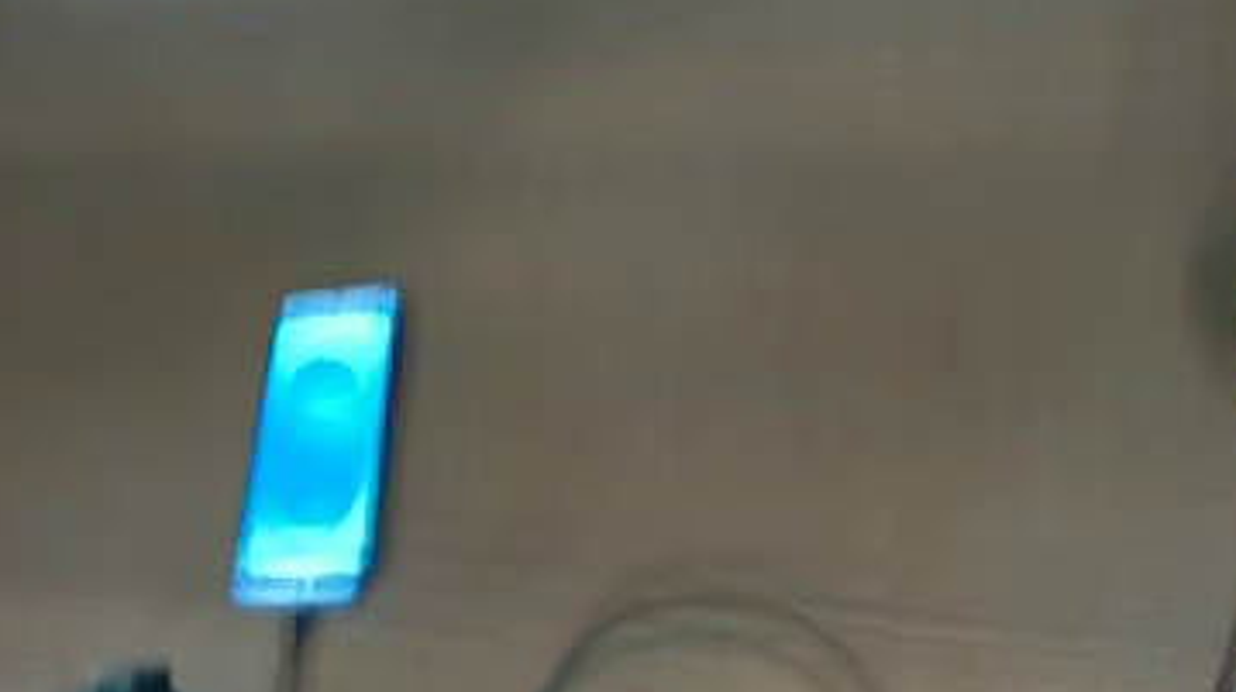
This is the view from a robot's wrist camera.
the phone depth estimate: 60.3 cm
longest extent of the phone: 17.0 cm
